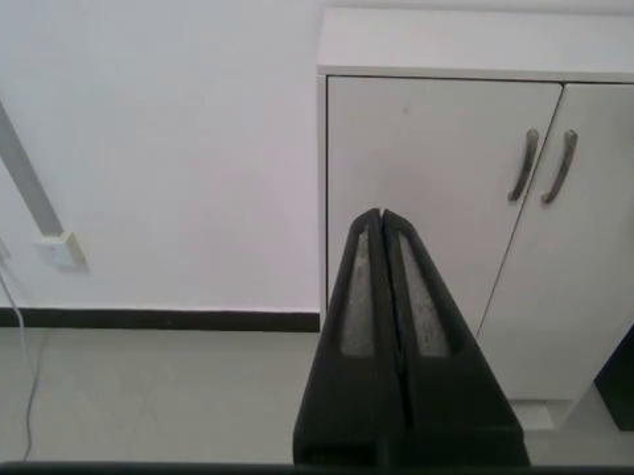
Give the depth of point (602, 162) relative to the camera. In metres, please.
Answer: 0.466
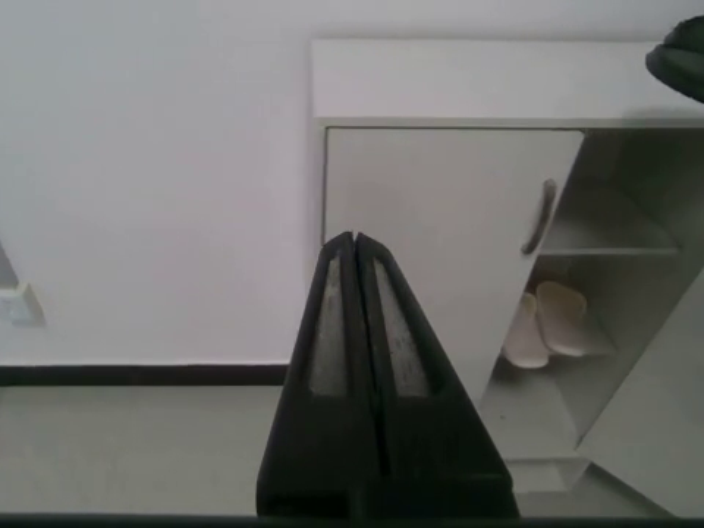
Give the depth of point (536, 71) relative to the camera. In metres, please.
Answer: 0.543
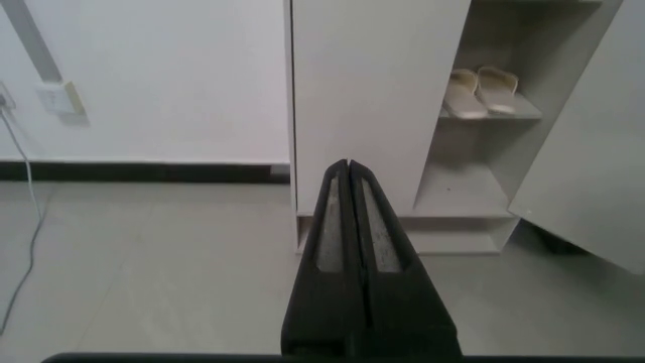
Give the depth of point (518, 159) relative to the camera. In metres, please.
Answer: 0.690
